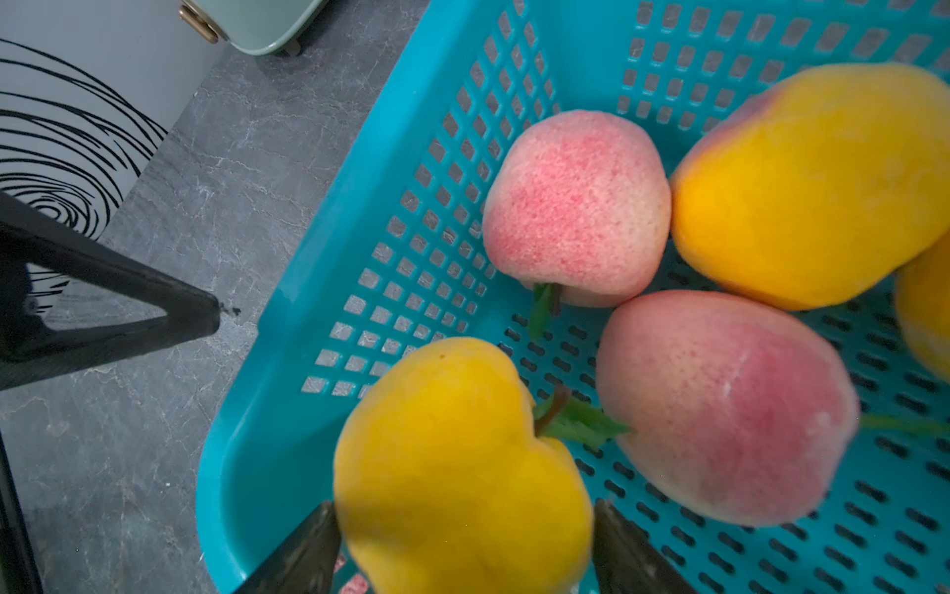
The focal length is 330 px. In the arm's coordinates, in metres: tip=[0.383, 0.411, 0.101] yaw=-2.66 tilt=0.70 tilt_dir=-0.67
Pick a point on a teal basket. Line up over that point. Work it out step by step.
Teal basket: pixel (391, 281)
Going straight down, the gripper lands at: (521, 426)
Error right in the picture ≈ -0.040 m
Error up in the picture ≈ 0.062 m
Picture right, in the arm's axes = (cos(yaw), sin(yaw)) = (cos(-2.66), sin(-2.66)) = (-0.886, -0.463)
Picture up, in the arm's axes = (-sin(yaw), cos(yaw)) = (0.463, -0.886)
Move = error right × picture right + error up × picture up = -0.040 × (-0.886, -0.463) + 0.062 × (0.463, -0.886) = (0.064, -0.036) m
New position = tip + move = (0.383, 0.411) + (0.064, -0.036) = (0.447, 0.375) m
Length of the move = √(0.064² + (-0.036)²) = 0.073 m
Lined up before moving (within 0.02 m)? 0.073 ≥ 0.02, so no
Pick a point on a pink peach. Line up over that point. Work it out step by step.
Pink peach: pixel (730, 388)
Going straight down, the gripper lands at: (521, 426)
Error right in the picture ≈ 0.071 m
Error up in the picture ≈ 0.026 m
Picture right, in the arm's axes = (cos(yaw), sin(yaw)) = (cos(-2.66), sin(-2.66)) = (-0.886, -0.463)
Picture up, in the arm's axes = (-sin(yaw), cos(yaw)) = (0.463, -0.886)
Move = error right × picture right + error up × picture up = 0.071 × (-0.886, -0.463) + 0.026 × (0.463, -0.886) = (-0.051, -0.056) m
New position = tip + move = (0.383, 0.411) + (-0.051, -0.056) = (0.332, 0.355) m
Length of the move = √((-0.051)² + (-0.056)²) = 0.076 m
Lined up before moving (within 0.02 m)? 0.076 ≥ 0.02, so no
